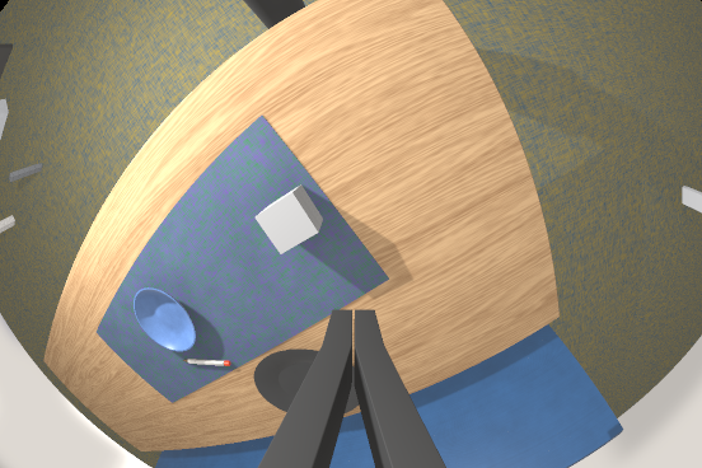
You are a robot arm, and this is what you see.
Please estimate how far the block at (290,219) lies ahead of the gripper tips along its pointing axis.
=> About 19.9 cm, forward only.
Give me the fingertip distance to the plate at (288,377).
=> The fingertips are 42.8 cm from the plate at (288,377).
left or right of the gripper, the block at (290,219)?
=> My answer: left.
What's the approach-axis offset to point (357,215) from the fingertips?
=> Around 25.4 cm to go.
